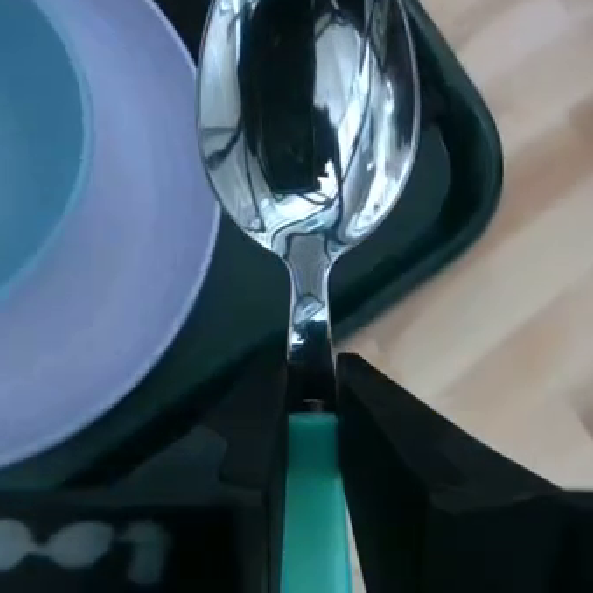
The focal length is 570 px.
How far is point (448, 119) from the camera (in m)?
0.32
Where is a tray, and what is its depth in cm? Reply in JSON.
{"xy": [432, 226], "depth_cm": 31.5}
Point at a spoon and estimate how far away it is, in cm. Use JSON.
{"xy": [308, 91], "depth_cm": 10.5}
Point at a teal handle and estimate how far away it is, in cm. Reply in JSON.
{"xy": [317, 541], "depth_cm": 9.3}
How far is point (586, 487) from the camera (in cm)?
32.1
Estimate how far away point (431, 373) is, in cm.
30.9
